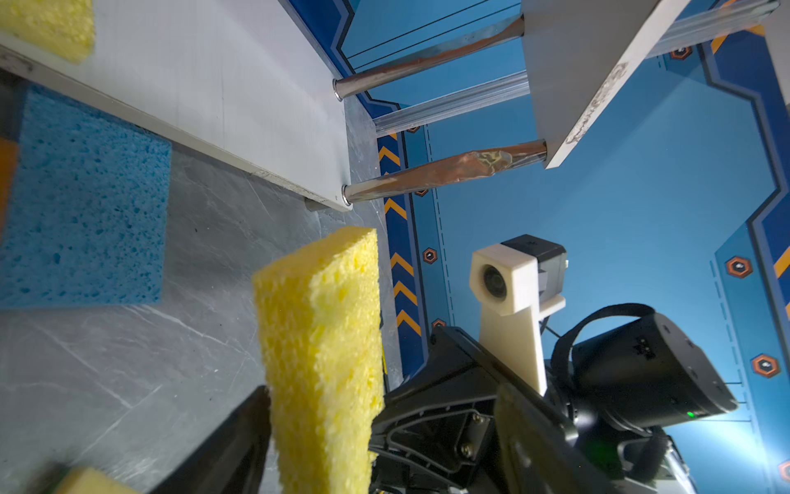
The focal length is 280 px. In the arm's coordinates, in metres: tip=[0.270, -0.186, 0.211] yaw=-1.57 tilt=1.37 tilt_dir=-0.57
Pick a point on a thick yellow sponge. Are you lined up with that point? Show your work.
Thick yellow sponge: pixel (72, 29)
Where the gripper would land if lowered vertically: (41, 406)
Gap right in the picture ≈ -0.086 m (as if seen from straight overhead; perspective puts the point's pixel right of the landing spot)
Gap up in the picture ≈ 0.138 m
Picture right, in the arm's axes = (cos(yaw), sin(yaw)) = (cos(-1.57), sin(-1.57)) = (0.001, -1.000)
Picture up, in the arm's axes = (-sin(yaw), cos(yaw)) = (1.000, 0.001)
Move = gap right × picture right + gap up × picture up = -0.086 × (0.001, -1.000) + 0.138 × (1.000, 0.001) = (0.138, 0.086) m
Target = tip + move = (0.270, -0.186) + (0.138, 0.086) = (0.408, -0.100) m
Distance to move = √(0.138² + 0.086²) = 0.163 m
Lined up (within 0.02 m)? 0.163 ≥ 0.02, so no
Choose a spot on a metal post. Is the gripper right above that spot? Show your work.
Metal post: pixel (473, 165)
Where the gripper would land if lowered vertically: (41, 406)
Gap right in the picture ≈ 0.189 m
Gap up in the picture ≈ 0.251 m
Picture right, in the arm's axes = (cos(yaw), sin(yaw)) = (cos(-1.57), sin(-1.57)) = (0.001, -1.000)
Picture up, in the arm's axes = (-sin(yaw), cos(yaw)) = (1.000, 0.001)
Move = gap right × picture right + gap up × picture up = 0.189 × (0.001, -1.000) + 0.251 × (1.000, 0.001) = (0.251, -0.189) m
Target = tip + move = (0.270, -0.186) + (0.251, -0.189) = (0.521, -0.375) m
Distance to move = √(0.251² + (-0.189)²) = 0.314 m
Lined up (within 0.02 m)? 0.314 ≥ 0.02, so no
